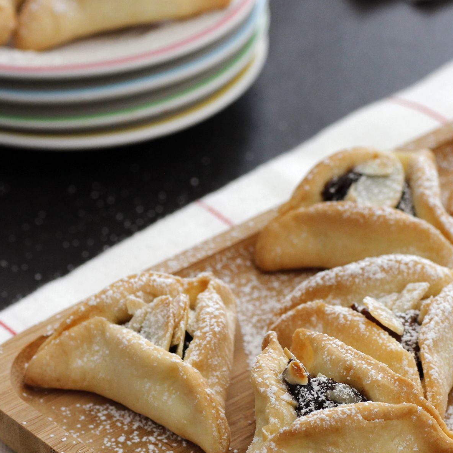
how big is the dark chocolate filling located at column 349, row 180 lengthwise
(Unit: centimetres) 3 cm.
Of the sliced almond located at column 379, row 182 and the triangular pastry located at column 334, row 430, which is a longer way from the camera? The sliced almond.
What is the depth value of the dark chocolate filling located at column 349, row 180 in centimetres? 53 cm.
